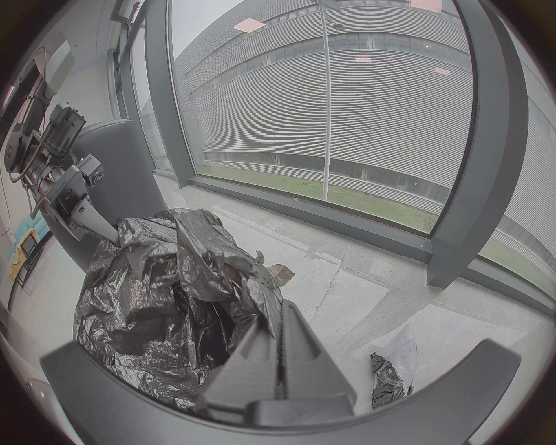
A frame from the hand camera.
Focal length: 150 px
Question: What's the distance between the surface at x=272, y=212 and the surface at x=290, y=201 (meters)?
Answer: roughly 0.089m

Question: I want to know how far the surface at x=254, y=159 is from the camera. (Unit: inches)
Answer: roughly 24.6in

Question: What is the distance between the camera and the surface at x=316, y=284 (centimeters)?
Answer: roughly 34.8cm

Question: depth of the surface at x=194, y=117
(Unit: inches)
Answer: roughly 26.9in

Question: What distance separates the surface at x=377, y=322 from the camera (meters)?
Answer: roughly 0.250m

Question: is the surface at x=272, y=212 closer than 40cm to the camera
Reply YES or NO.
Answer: NO

